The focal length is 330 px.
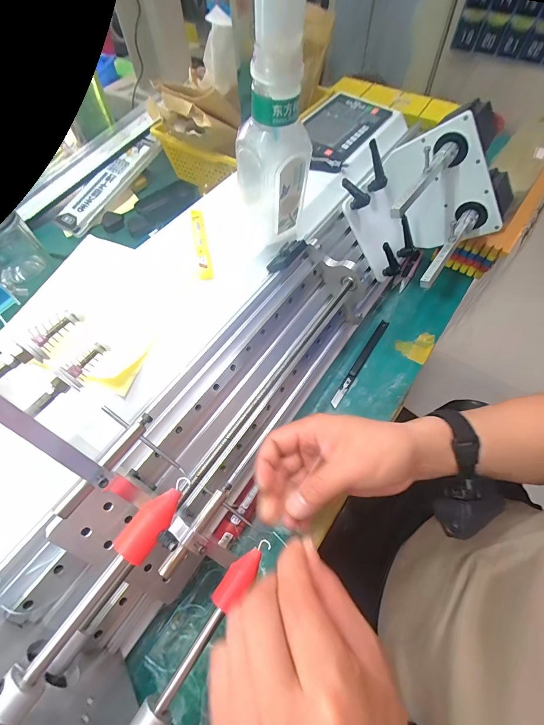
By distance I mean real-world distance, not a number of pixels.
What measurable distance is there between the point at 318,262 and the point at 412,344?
184 mm

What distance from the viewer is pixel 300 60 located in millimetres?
245

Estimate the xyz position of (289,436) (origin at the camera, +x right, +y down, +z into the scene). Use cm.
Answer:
(1.5, 6.5, 29.3)

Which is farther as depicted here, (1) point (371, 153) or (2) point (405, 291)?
(2) point (405, 291)

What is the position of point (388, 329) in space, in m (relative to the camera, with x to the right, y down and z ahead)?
(0.164, -0.046, 0.466)

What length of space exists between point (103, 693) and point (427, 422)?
31.5 cm

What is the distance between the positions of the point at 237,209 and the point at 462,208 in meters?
0.275

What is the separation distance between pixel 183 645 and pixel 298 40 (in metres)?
0.502

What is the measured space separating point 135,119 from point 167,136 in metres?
0.127

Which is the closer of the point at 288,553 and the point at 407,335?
the point at 288,553

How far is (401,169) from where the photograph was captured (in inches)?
15.98

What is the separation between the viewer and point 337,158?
0.425m

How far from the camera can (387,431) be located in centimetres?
28.4

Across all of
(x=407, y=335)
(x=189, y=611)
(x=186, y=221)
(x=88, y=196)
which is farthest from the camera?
(x=88, y=196)

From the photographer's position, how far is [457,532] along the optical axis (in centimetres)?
27.8

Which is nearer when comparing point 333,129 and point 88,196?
point 333,129

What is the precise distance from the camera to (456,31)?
1.264m

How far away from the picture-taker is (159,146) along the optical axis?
0.617 m

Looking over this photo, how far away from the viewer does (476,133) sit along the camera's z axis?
337mm

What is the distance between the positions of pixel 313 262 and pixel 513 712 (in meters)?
0.387

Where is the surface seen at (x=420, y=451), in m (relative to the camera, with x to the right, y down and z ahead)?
(0.125, 0.075, 0.279)

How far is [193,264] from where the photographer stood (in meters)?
0.346

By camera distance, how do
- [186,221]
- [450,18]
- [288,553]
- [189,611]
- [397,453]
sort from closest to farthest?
[288,553], [397,453], [189,611], [186,221], [450,18]
